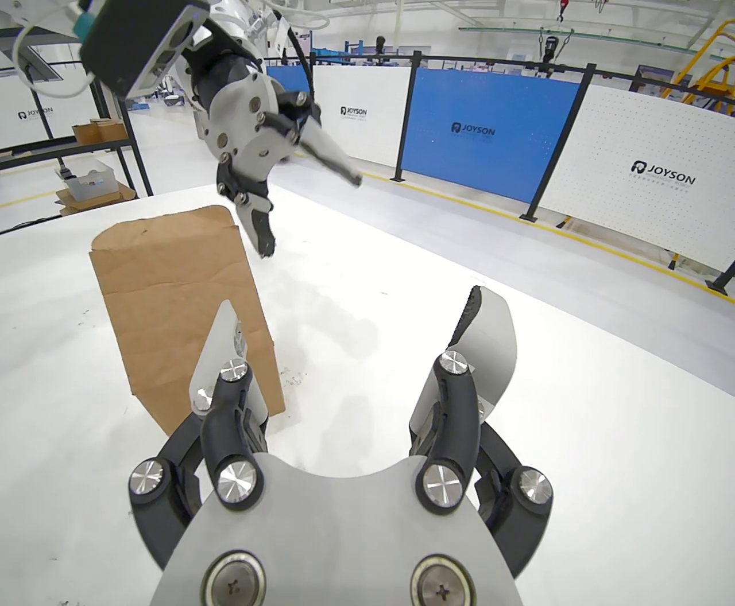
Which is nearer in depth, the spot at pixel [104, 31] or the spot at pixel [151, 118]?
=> the spot at pixel [104, 31]
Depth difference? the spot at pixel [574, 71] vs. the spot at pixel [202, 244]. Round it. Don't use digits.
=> one hundred sixty centimetres
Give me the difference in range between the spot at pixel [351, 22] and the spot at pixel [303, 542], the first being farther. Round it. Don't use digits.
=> three hundred eighty centimetres
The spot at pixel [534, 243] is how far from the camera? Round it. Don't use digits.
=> one hundred ninety-nine centimetres
